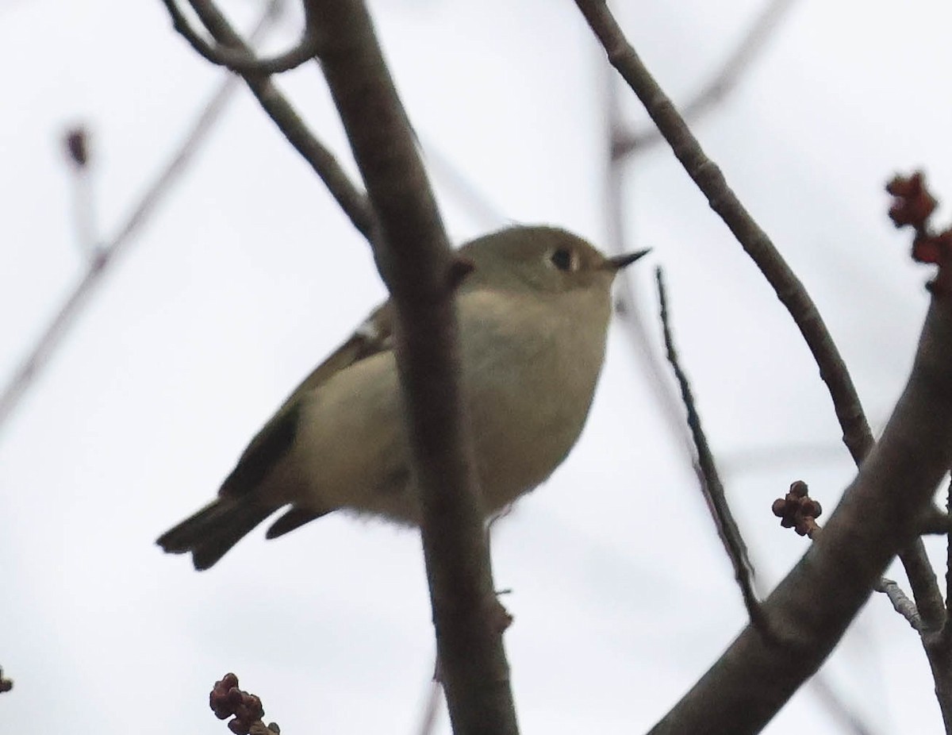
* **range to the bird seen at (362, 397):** 0.333 meters
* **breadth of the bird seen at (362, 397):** 0.041 meters
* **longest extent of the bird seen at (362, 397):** 0.098 meters
